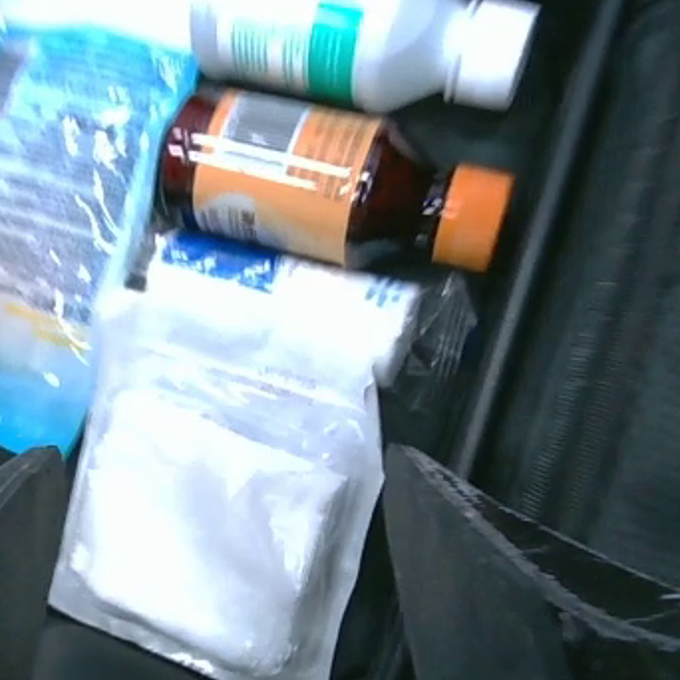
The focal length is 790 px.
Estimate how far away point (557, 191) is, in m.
0.179
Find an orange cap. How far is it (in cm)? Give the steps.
Position in the image: (474, 217)
Edge pixels: (458, 268), (485, 170)
Apparent size = √((485 - 458)² + (268 - 170)²) = 102 px
True size ≈ 2.9 cm
Distance from the camera = focal length × true size / apparent size = 790 × 2.9 / 102 = 22.5 cm
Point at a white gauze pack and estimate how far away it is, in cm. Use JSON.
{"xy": [213, 577], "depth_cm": 23.3}
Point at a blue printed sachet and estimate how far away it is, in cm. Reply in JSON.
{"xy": [24, 209], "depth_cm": 27.1}
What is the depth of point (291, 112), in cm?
23.2
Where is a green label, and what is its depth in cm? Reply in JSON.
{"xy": [342, 36], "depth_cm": 22.7}
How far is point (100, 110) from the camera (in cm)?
26.7
